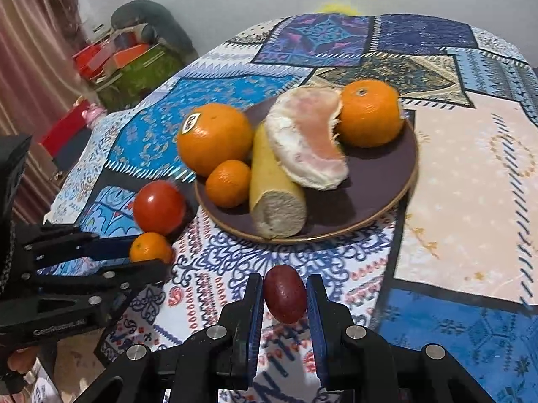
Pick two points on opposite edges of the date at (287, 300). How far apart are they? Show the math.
Physical size ~ 2.8 cm
Edge pixels: (273, 267), (297, 322)
Apparent size = sqrt((297 - 273)**2 + (322 - 267)**2) = 60 px
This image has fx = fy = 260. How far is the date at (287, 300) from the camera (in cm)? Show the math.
Depth = focal length * physical size / apparent size = 260 * 2.8 / 60 = 12.1 cm
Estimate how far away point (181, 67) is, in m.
1.380
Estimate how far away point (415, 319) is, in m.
0.130
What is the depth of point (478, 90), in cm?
25.4
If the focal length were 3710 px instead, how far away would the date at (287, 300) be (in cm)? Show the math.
Depth = focal length * physical size / apparent size = 3710 * 2.8 / 60 = 173.1 cm
